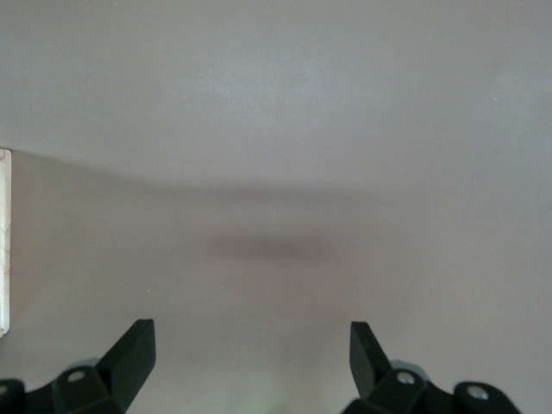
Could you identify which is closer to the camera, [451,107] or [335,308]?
[451,107]

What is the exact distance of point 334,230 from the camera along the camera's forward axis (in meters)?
0.57

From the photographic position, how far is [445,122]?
534mm

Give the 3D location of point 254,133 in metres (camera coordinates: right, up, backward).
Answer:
(-0.041, 0.111, -0.533)

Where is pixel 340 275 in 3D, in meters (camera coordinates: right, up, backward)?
(0.103, -0.124, -0.596)

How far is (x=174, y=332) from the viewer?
2.023 ft

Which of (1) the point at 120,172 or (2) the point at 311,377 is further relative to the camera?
(2) the point at 311,377

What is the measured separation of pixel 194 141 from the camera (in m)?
0.53

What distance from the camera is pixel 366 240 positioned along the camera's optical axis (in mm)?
580

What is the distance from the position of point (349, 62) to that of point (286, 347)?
0.50 m

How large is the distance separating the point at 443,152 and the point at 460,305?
278 mm

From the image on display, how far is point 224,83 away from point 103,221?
0.30 m

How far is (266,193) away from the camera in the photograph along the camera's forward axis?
558 mm

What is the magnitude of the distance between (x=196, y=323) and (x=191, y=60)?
0.44m

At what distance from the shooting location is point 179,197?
555 mm

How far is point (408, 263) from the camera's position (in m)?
0.59

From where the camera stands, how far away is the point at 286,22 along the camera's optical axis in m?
0.50

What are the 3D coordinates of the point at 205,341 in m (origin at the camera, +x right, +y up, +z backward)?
(-0.136, -0.248, -0.620)

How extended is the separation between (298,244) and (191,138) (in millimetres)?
246

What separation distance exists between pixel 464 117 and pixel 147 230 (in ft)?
1.76
